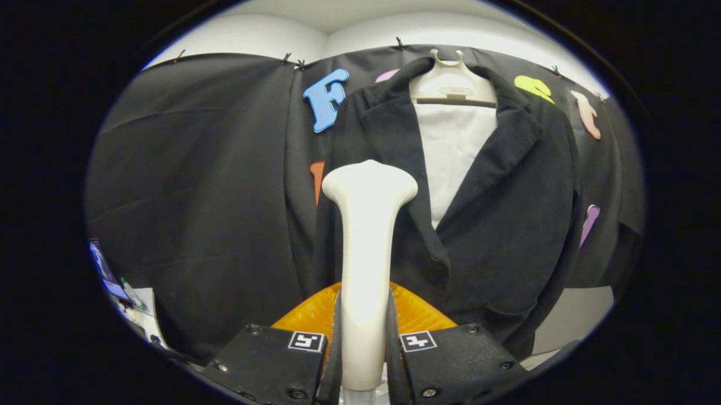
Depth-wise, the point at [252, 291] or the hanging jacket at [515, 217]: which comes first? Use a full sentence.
Of the hanging jacket at [515, 217] and the point at [252, 291], the one nearer the lens is the hanging jacket at [515, 217].
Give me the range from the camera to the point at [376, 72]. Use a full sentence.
The distance between the lens and the point at [376, 72] is 68.4 cm.
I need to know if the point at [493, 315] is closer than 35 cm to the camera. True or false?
True.
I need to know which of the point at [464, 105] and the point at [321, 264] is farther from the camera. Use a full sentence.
Depth comparison of the point at [464, 105] and the point at [321, 264]: the farther is the point at [321, 264].
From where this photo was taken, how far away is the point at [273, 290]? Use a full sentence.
The point at [273, 290] is at a depth of 84.7 cm.
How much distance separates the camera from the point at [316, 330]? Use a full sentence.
From where the picture was taken, the point at [316, 330] is about 7.0 cm away.
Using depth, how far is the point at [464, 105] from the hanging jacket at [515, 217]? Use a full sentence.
The distance from the point at [464, 105] to the hanging jacket at [515, 217] is 19.2 cm.
